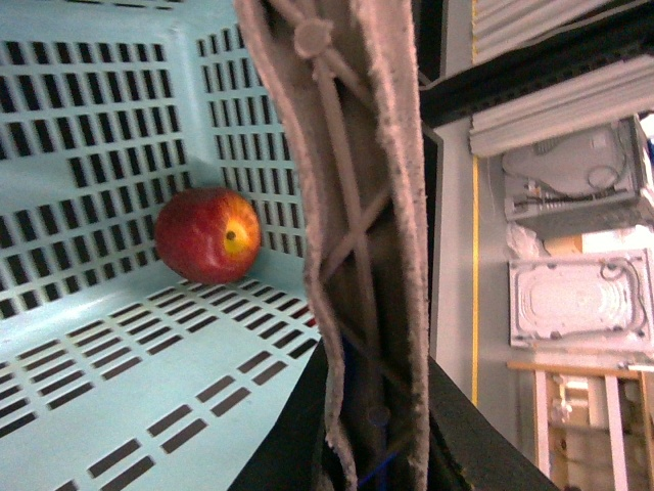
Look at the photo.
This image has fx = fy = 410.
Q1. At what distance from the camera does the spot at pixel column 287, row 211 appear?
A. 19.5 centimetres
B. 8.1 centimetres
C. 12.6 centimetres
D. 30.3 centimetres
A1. D. 30.3 centimetres

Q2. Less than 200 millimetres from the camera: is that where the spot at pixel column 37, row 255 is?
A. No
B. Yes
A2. A. No

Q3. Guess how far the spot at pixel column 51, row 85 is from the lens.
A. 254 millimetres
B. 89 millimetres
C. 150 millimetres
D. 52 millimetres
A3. A. 254 millimetres

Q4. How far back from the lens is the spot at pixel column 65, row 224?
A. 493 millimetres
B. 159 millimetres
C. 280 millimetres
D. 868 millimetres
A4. C. 280 millimetres

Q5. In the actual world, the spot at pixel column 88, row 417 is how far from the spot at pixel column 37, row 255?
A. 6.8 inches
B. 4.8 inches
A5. B. 4.8 inches

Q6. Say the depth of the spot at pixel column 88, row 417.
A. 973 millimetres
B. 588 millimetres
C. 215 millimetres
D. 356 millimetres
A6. C. 215 millimetres

